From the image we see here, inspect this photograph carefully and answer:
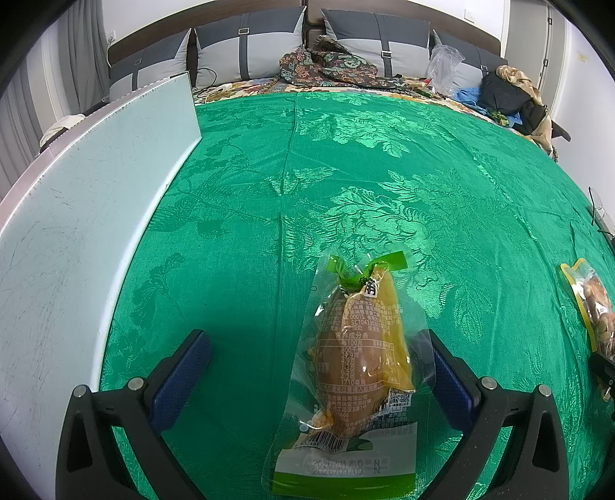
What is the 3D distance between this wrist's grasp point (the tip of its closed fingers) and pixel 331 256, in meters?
0.04

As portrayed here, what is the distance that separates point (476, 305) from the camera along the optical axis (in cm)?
11.9

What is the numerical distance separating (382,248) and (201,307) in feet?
0.38

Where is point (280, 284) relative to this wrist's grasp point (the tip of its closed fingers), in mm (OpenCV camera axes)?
(-17, -24, 0)

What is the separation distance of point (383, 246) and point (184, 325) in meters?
0.13

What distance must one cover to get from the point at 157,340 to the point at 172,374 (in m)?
0.05

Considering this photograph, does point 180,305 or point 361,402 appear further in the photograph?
point 180,305

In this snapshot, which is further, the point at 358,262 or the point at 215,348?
the point at 358,262

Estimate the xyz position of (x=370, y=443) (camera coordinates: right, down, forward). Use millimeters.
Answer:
(22, 66, 68)

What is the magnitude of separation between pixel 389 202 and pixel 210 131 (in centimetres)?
26.1

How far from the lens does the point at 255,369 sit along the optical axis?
10.3 cm

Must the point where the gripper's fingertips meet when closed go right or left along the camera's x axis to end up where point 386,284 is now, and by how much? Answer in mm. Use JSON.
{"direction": "right", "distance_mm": 35}

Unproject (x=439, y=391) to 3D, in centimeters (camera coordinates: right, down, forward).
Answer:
(5.4, 5.3, 7.8)

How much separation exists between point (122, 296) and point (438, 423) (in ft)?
0.66

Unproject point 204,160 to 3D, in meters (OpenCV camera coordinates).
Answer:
(-0.113, -0.111, 0.218)

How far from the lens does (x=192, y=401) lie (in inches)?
3.59

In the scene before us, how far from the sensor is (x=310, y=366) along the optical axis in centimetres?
9.2

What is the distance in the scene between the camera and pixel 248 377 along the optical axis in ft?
0.33

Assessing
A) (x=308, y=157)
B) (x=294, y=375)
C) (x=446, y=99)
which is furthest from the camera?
(x=446, y=99)

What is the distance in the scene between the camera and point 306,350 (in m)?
0.10

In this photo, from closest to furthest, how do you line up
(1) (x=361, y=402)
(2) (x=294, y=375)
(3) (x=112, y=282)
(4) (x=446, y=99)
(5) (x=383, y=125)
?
(1) (x=361, y=402)
(2) (x=294, y=375)
(3) (x=112, y=282)
(5) (x=383, y=125)
(4) (x=446, y=99)

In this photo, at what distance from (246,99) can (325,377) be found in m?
0.48

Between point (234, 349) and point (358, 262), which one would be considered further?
point (358, 262)

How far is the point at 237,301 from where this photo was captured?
124 millimetres

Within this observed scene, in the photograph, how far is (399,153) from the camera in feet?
0.73

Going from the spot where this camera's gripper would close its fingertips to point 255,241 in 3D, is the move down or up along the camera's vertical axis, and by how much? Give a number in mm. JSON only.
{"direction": "up", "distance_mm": 50}

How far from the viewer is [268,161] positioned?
208 mm
